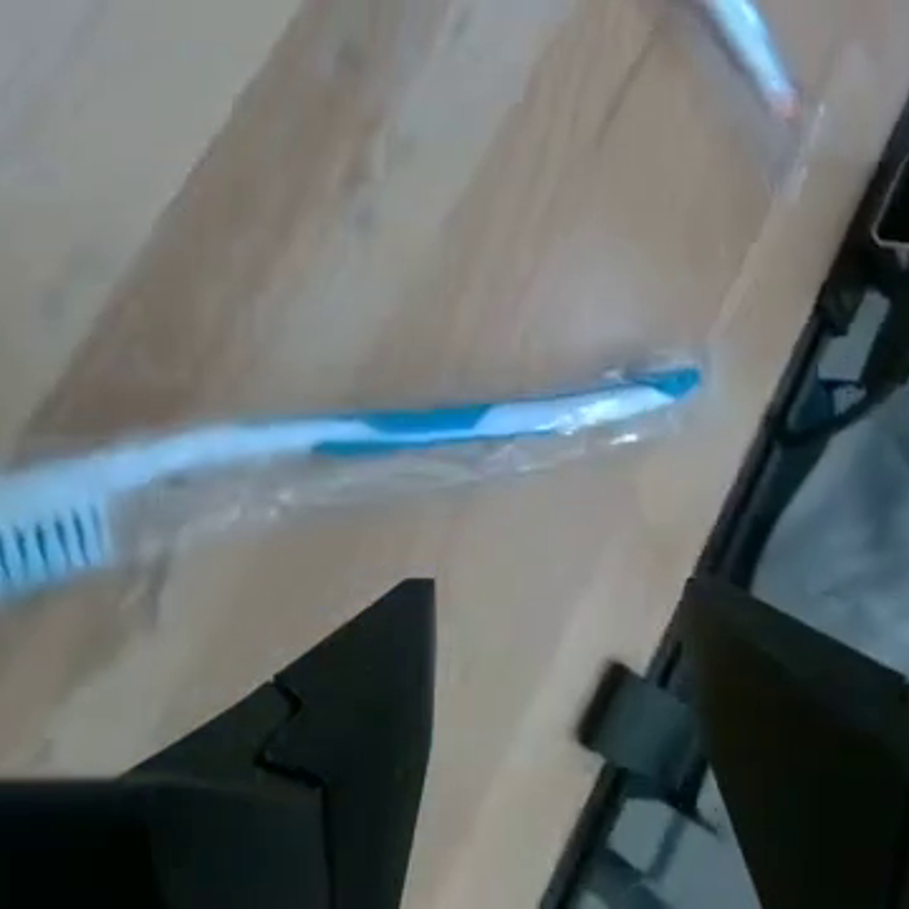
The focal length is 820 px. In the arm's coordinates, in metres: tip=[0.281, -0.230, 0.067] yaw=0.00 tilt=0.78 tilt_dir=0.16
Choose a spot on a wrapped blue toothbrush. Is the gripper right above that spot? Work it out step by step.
Wrapped blue toothbrush: pixel (276, 468)
Spot straight below the gripper: (284, 502)
Error right in the image ≈ -0.001 m
Error up in the image ≈ 0.008 m
Image right, in the arm's axes = (cos(yaw), sin(yaw)) = (cos(0.00), sin(0.00)) = (1.000, 0.000)
Image up, in the arm's axes = (-sin(yaw), cos(yaw)) = (0.000, 1.000)
Move = error right · image right + error up · image up = -0.001 · (1.000, 0.000) + 0.008 · (0.000, 1.000) = (-0.001, 0.008) m
New position = tip + move = (0.281, -0.230) + (-0.001, 0.008) = (0.280, -0.222) m
Distance to move = √((-0.001)² + 0.008²) = 0.008 m
Lined up (within 0.02 m)? 0.008 < 0.02, so yes
